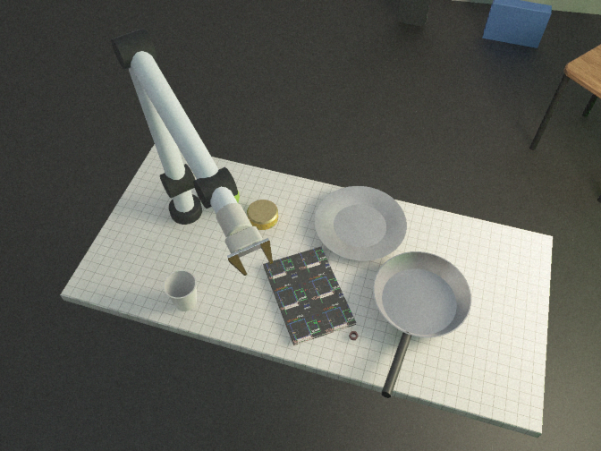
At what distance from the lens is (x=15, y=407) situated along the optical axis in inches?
76.55

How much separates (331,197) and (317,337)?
0.420 metres

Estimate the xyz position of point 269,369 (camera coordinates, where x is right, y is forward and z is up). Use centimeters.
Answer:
(-10.8, 202.6, -50.6)

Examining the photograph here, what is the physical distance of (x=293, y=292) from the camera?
1.439 m

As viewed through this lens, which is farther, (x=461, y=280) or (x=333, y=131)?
(x=333, y=131)

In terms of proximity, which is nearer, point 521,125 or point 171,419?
point 171,419

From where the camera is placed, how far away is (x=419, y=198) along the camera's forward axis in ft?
8.139

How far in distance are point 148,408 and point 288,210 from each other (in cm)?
88.4

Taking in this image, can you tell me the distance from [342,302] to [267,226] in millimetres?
296

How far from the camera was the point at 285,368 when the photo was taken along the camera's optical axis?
79.86 inches

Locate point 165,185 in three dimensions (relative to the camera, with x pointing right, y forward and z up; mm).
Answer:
(-342, 1462, 101)

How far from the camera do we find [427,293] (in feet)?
4.746

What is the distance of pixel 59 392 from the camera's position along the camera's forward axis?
1975mm

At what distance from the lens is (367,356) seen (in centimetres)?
135.1

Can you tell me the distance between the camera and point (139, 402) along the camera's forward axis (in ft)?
6.418

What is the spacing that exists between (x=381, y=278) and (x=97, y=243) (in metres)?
0.754

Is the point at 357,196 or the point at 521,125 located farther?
the point at 521,125

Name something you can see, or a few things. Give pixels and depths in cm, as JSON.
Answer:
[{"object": "can", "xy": [263, 214], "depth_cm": 155.1}, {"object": "cup", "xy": [181, 288], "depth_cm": 143.3}, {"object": "pan", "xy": [419, 301], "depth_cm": 143.3}, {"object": "book", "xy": [308, 295], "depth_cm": 143.3}]
